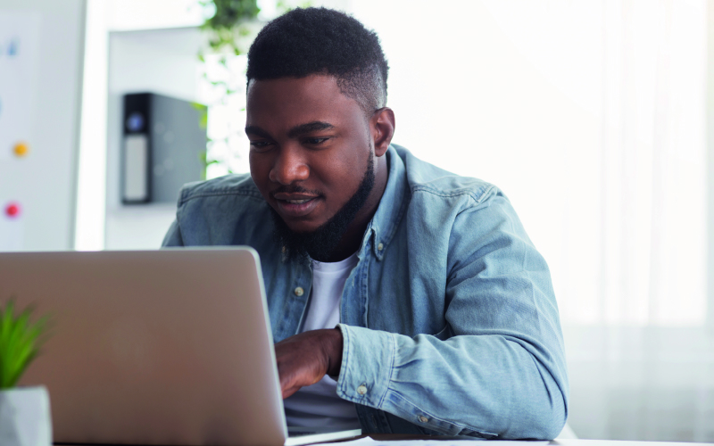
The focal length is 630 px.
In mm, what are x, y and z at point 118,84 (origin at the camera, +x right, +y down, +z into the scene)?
(-876, -509, 2301)

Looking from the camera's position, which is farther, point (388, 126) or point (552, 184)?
point (552, 184)

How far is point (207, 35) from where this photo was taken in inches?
87.3

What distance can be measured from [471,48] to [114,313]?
5.94ft

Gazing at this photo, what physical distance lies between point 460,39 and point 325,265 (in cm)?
126

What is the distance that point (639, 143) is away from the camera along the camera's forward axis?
2027mm

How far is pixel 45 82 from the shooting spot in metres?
2.36

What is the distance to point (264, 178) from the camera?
113 centimetres

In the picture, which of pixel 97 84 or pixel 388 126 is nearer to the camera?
pixel 388 126

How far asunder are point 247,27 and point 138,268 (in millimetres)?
1742

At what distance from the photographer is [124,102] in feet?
7.47

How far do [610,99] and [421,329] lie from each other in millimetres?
1342

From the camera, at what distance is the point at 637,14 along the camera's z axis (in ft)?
6.63

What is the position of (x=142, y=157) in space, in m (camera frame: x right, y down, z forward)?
(-0.77, -0.24, 2.25)

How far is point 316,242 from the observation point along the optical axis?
1.15 metres

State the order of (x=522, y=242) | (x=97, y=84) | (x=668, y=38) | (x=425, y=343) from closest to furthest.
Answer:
(x=425, y=343) → (x=522, y=242) → (x=668, y=38) → (x=97, y=84)

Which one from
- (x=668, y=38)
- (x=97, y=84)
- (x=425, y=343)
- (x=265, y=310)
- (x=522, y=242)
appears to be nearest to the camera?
(x=265, y=310)

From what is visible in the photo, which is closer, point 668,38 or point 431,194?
point 431,194

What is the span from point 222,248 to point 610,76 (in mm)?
1822

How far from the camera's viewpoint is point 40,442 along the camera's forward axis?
0.39 m

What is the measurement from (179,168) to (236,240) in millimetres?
1080

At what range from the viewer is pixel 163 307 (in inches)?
22.5

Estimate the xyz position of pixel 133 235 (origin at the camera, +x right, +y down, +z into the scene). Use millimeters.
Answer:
(-829, 45, 2324)
